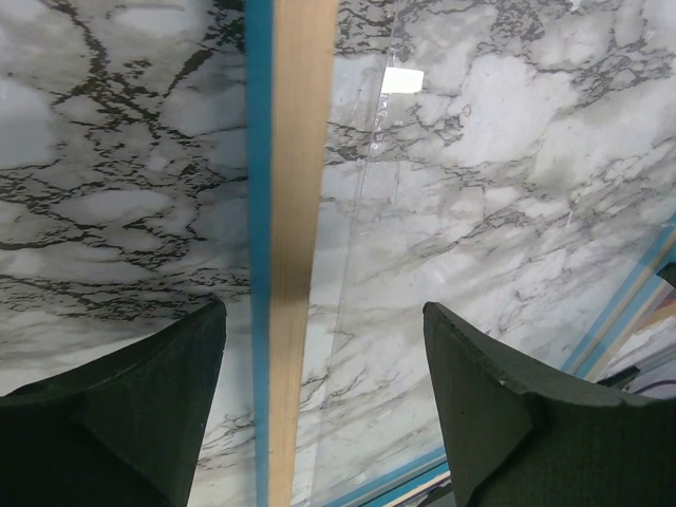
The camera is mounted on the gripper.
The z-distance from the camera to the spot at column 40, row 315 is 12 cm.
In this image, the depth of the spot at column 638, row 239 is roughly 30 cm.
The spot at column 373, row 274 appears at a camera distance of 18 cm.
Measured from the camera, the farther of the spot at column 267, row 436 and the spot at column 339, row 459 is the spot at column 339, row 459.
